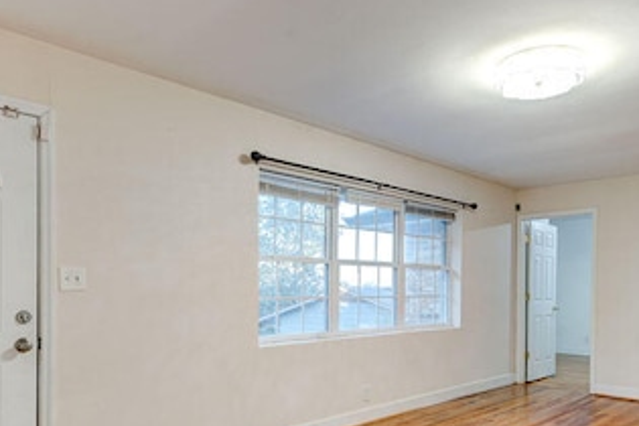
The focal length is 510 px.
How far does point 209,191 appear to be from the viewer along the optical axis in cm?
341

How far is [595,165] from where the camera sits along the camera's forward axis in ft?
16.6

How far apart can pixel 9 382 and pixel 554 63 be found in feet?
10.3

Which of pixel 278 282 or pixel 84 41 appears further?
pixel 278 282

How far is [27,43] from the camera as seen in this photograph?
2810mm

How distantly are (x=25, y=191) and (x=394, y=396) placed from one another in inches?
130

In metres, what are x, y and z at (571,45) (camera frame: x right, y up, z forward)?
(1.26, 0.81, 2.67)

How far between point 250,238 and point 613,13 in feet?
7.86

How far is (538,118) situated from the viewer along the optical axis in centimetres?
377

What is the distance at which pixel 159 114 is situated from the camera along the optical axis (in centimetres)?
323

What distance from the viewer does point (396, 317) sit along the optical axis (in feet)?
15.4

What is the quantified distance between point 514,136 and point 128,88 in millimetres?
2884

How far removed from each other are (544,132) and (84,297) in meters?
3.47

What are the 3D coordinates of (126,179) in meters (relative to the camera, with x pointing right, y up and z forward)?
(-1.09, 0.16, 3.05)

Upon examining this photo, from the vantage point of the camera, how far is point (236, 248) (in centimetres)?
351

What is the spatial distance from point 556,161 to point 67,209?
13.8 feet

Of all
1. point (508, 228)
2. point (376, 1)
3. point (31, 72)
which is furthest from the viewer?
point (508, 228)

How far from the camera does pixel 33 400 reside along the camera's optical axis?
2559 mm

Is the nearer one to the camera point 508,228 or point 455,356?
point 455,356

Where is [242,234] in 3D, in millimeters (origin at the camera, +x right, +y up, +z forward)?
(-519, -174, 3554)

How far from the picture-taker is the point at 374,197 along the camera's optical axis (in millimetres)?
4550

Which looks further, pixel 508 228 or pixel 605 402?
pixel 508 228

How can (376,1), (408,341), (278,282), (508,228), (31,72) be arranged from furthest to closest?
(508,228) > (408,341) > (278,282) > (31,72) > (376,1)
